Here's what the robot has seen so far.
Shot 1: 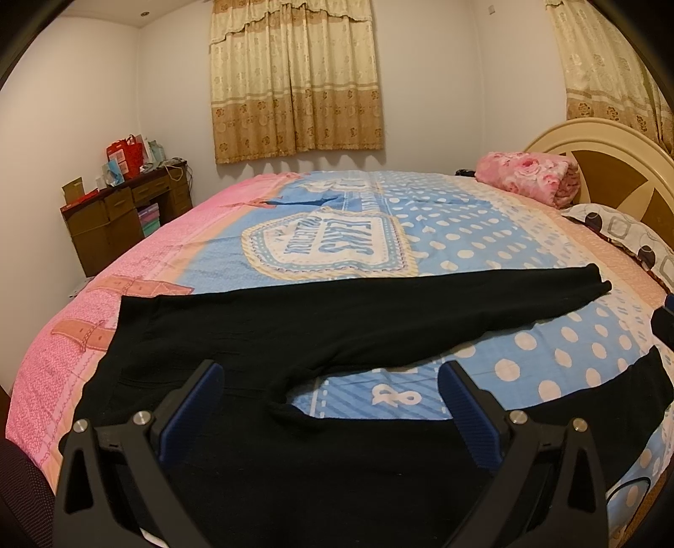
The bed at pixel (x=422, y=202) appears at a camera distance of 713mm.
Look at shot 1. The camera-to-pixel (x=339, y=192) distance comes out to 823mm.
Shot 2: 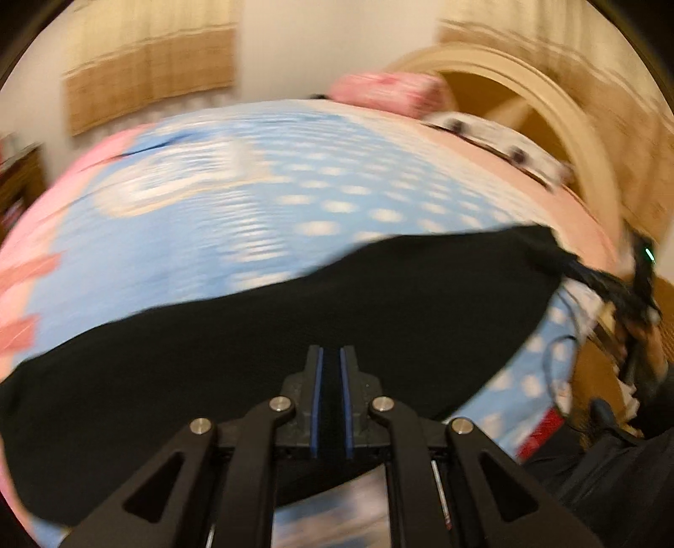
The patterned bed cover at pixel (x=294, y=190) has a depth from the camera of 341mm.
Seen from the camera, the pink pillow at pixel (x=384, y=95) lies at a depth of 974mm.
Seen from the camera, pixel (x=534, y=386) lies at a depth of 190mm.
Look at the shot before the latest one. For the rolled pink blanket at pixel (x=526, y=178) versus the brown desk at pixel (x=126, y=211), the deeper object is the brown desk.
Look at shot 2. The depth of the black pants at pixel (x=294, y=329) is 170mm.
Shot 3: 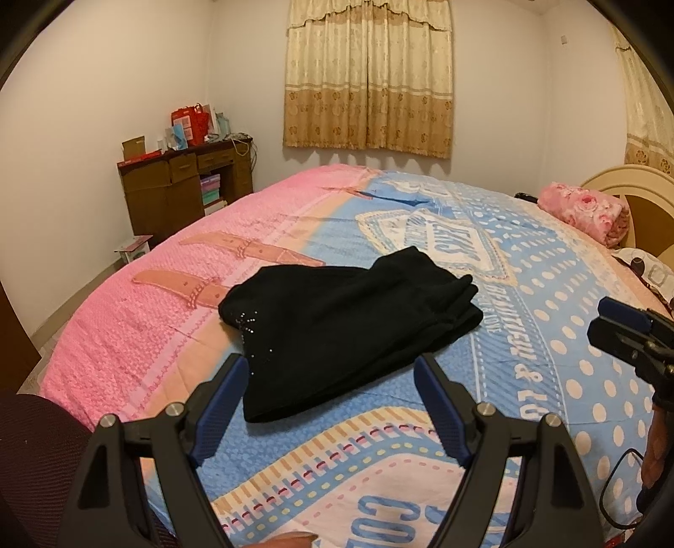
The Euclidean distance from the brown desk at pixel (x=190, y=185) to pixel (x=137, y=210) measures 481mm.
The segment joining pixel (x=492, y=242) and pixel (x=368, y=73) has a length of 1975mm.
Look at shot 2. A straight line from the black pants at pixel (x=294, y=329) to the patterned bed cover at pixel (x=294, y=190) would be 239mm long.
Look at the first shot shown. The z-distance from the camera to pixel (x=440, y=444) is 152mm.
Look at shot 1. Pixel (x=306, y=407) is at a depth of 205mm.
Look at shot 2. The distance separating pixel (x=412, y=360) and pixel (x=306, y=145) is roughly 478mm.
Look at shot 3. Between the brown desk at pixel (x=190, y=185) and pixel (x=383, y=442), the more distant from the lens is the brown desk at pixel (x=190, y=185).
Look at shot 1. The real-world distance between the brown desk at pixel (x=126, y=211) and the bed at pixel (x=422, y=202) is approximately 1792mm.
